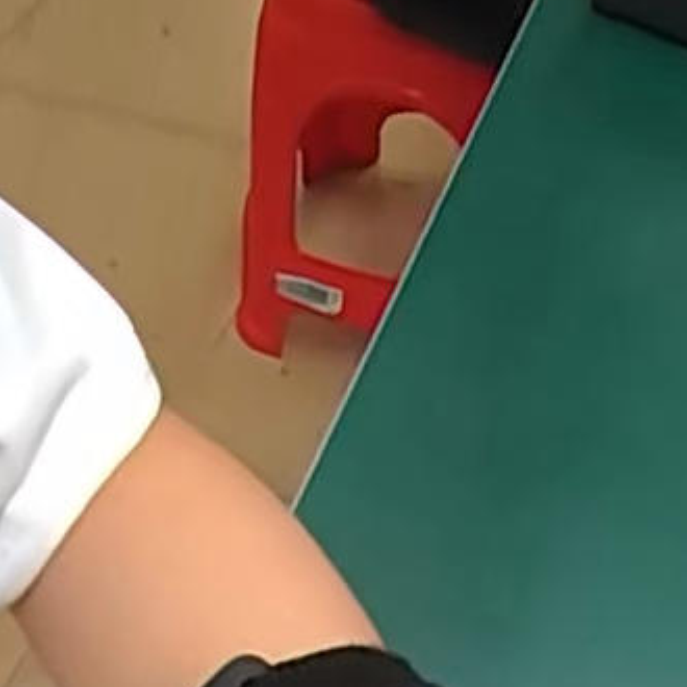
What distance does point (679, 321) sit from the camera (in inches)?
17.58

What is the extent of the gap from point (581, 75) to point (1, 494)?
12.89 inches

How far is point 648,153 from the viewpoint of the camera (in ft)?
1.693

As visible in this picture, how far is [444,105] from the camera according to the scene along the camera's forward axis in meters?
1.163

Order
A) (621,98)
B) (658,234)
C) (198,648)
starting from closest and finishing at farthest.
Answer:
(198,648)
(658,234)
(621,98)

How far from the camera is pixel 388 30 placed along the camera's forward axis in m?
1.143

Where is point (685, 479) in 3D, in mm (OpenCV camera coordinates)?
(107, 43, 404)

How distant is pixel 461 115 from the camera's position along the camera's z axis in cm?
116.2

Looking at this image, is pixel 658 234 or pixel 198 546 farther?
pixel 658 234

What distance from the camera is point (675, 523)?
39.4 centimetres

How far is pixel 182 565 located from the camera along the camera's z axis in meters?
0.321

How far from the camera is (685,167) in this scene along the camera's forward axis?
511 millimetres

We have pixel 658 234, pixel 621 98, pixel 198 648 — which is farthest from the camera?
pixel 621 98

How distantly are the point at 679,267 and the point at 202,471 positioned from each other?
0.214 m

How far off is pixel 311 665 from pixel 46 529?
84mm

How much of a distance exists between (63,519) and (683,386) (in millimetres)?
210

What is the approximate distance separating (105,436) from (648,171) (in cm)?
26.6

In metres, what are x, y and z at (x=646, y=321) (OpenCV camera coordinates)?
(0.104, -0.008, 0.448)

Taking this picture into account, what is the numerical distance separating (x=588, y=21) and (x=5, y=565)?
36.5 cm

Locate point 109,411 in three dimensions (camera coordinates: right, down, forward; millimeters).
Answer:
(-58, 17, 336)

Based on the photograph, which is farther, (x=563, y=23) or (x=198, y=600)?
(x=563, y=23)

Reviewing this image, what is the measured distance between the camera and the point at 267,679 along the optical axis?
26.8 centimetres

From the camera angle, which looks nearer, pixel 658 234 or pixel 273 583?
pixel 273 583
